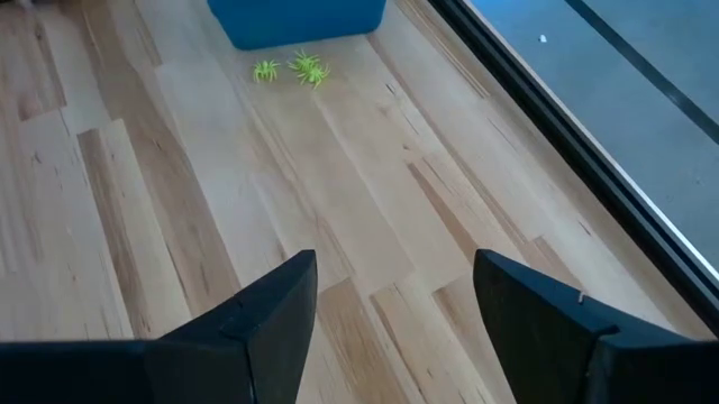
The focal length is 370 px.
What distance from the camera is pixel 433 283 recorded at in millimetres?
304

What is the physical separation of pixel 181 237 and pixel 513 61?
14.38 inches

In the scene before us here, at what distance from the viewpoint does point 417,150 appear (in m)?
0.353

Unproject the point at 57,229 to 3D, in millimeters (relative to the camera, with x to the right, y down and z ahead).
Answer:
(-268, 24, 312)

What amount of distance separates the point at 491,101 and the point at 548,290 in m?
0.338

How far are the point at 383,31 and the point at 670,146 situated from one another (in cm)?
150.1

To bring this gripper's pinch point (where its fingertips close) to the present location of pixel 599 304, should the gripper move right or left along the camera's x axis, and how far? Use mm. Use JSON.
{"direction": "right", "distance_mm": 35}

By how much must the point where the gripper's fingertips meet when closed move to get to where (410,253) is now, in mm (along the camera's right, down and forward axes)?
(27, 25, 204)

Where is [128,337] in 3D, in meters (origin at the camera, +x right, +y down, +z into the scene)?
(-0.185, 0.105, 0.281)

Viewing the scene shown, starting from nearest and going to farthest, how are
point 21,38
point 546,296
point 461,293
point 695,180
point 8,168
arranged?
point 546,296 → point 461,293 → point 8,168 → point 21,38 → point 695,180

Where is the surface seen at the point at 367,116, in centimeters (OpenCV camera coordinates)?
(0.1, -8.6, 36.7)

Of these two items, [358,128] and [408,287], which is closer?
[408,287]

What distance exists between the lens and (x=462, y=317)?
11.56 inches

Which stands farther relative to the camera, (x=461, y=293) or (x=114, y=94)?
(x=114, y=94)

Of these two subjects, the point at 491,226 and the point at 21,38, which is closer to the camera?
the point at 491,226

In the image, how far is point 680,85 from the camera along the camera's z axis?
1503 mm

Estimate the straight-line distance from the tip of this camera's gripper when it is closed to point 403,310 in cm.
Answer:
19.9

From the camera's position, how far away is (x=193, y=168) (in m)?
0.339

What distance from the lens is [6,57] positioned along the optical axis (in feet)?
1.257

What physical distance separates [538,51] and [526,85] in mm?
1425

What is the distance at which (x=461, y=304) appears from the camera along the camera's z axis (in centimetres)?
29.7

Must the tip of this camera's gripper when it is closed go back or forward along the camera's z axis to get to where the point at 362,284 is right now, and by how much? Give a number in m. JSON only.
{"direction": "forward", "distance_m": 0.193}

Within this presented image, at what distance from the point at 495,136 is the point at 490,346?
197mm

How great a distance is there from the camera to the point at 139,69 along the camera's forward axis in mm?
383

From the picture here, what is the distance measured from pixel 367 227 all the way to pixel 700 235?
4.846 feet

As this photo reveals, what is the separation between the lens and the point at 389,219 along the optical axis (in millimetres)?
325

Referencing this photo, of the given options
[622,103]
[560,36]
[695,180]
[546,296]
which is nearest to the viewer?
[546,296]
